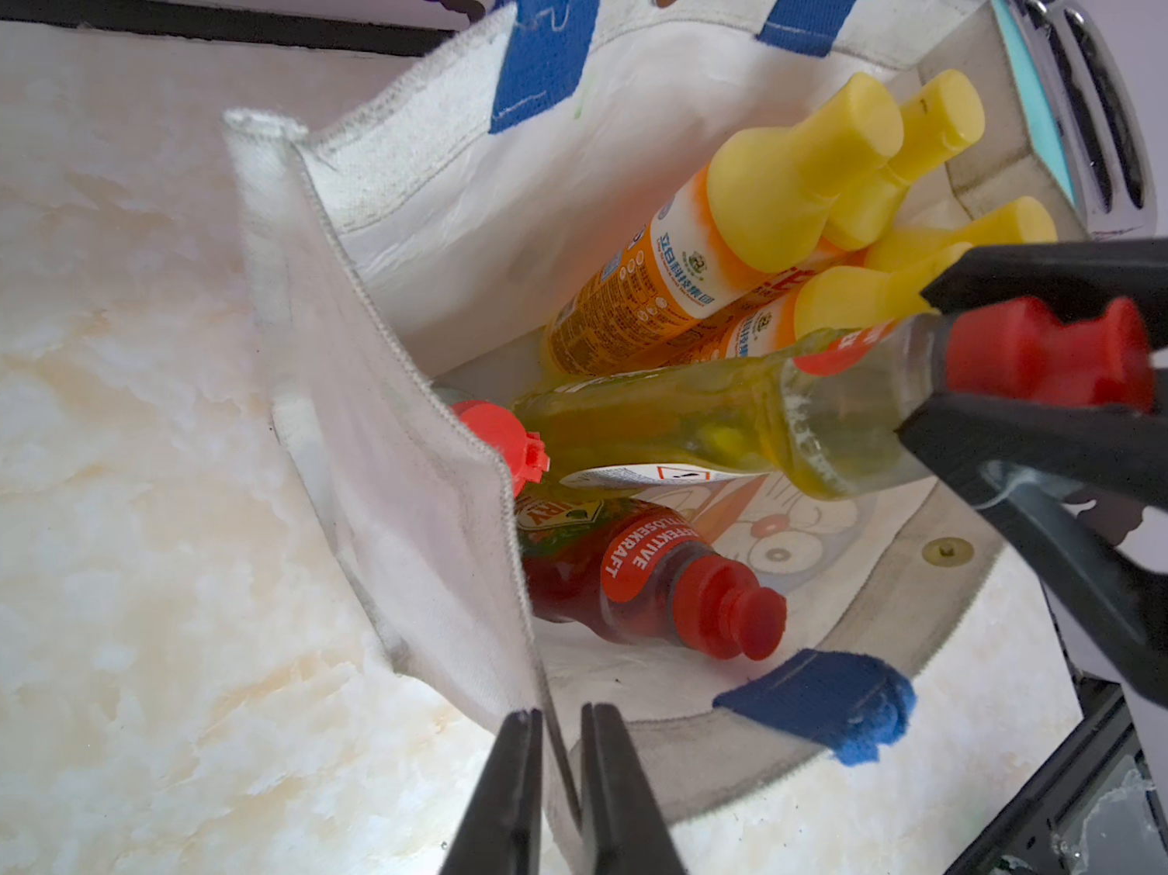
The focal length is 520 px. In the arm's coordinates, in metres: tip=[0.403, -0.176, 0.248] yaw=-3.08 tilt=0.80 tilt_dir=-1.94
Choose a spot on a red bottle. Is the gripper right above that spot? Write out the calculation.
Red bottle: pixel (609, 572)
Spot straight below the gripper: (555, 740)
Gap right in the image: about 0.051 m
Gap up in the image: about 0.030 m
Image right, in the arm's axes = (cos(yaw), sin(yaw)) = (cos(-3.08), sin(-3.08)) = (-0.998, -0.062)
Image up, in the arm's axes = (-sin(yaw), cos(yaw)) = (0.062, -0.998)
Move = gap right * image right + gap up * image up = 0.051 * (-0.998, -0.062) + 0.030 * (0.062, -0.998) = (-0.049, -0.033) m
Target = tip + move = (0.403, -0.176) + (-0.049, -0.033) = (0.354, -0.209) m
Distance to move = sqrt((-0.049)^2 + (-0.033)^2) = 0.059 m
Lined up (within 0.02 m)? 0.059 >= 0.02, so no
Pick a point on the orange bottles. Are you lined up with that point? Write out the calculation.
Orange bottles: pixel (636, 296)
Spot straight below the gripper: (555, 740)
Gap right in the image: about 0.093 m
Gap up in the image: about 0.161 m
Image right, in the arm's axes = (cos(yaw), sin(yaw)) = (cos(-3.08), sin(-3.08)) = (-0.998, -0.062)
Image up, in the arm's axes = (-sin(yaw), cos(yaw)) = (0.062, -0.998)
Move = gap right * image right + gap up * image up = 0.093 * (-0.998, -0.062) + 0.161 * (0.062, -0.998) = (-0.083, -0.166) m
Target = tip + move = (0.403, -0.176) + (-0.083, -0.166) = (0.320, -0.342) m
Distance to move = sqrt((-0.083)^2 + (-0.166)^2) = 0.186 m
Lined up (within 0.02 m)? 0.186 >= 0.02, so no
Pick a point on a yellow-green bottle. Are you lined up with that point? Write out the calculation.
Yellow-green bottle: pixel (733, 420)
Spot straight below the gripper: (555, 740)
Gap right in the image: about 0.061 m
Gap up in the image: about 0.068 m
Image right, in the arm's axes = (cos(yaw), sin(yaw)) = (cos(-3.08), sin(-3.08)) = (-0.998, -0.062)
Image up, in the arm's axes = (-sin(yaw), cos(yaw)) = (0.062, -0.998)
Move = gap right * image right + gap up * image up = 0.061 * (-0.998, -0.062) + 0.068 * (0.062, -0.998) = (-0.057, -0.072) m
Target = tip + move = (0.403, -0.176) + (-0.057, -0.072) = (0.346, -0.248) m
Distance to move = sqrt((-0.057)^2 + (-0.072)^2) = 0.092 m
Lined up (within 0.02 m)? 0.092 >= 0.02, so no
